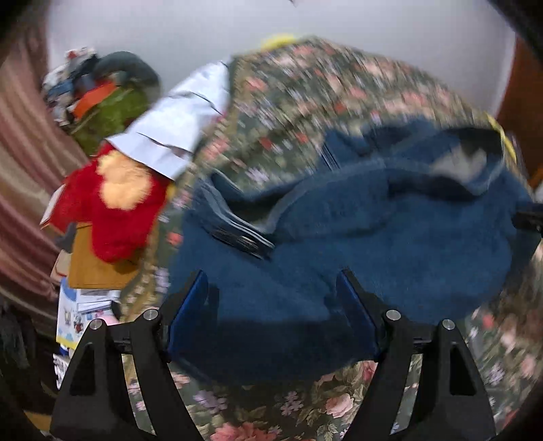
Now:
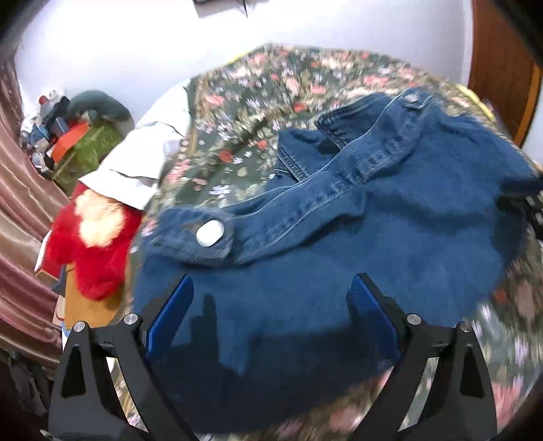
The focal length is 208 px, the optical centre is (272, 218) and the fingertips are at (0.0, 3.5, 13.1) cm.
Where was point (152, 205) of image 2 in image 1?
[187, 178]
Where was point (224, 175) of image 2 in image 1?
[262, 161]
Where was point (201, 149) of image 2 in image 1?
[242, 132]
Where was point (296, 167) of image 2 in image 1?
[337, 167]
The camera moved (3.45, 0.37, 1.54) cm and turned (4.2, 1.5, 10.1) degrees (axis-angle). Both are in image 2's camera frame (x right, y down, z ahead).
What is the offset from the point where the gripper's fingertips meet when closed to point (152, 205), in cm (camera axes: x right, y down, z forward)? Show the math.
Match in image 1: (187, 178)
Lens distortion: too large to triangulate
Estimated depth ≈ 26.5 cm
Right of the camera ≈ -17.3 cm
Down from the camera ≈ -1.9 cm
From the fingertips = (right, down, depth) - fingertips = (-17.3, -1.9, 26.5) - (0.0, 3.5, 13.1) = (-17.3, -5.4, 13.4) cm
Between the fingers? no
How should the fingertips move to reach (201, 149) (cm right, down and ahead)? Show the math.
Match in image 1: (242, 132)
Lens distortion: too large to triangulate
Estimated depth ≈ 31.9 cm
Right of the camera ≈ -11.8 cm
Down from the camera ≈ -11.4 cm
From the fingertips = (right, down, depth) - fingertips = (-11.8, -11.4, 31.9) - (0.0, 3.5, 13.1) = (-11.8, -14.9, 18.8) cm
Between the fingers? no
